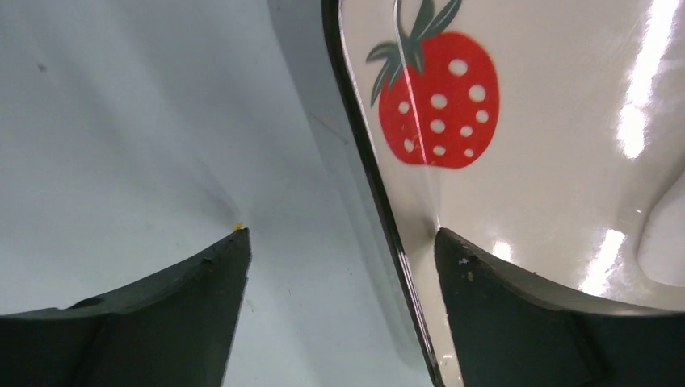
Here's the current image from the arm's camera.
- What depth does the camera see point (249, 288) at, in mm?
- I'd say 176 mm.
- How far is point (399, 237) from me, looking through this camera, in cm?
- Looks like 16.1 cm.
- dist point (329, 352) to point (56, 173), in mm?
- Estimated: 164 mm.
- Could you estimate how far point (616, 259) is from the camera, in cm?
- About 17.0 cm.
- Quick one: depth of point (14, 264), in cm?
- Around 16.3 cm.
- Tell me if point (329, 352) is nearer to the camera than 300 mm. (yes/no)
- yes
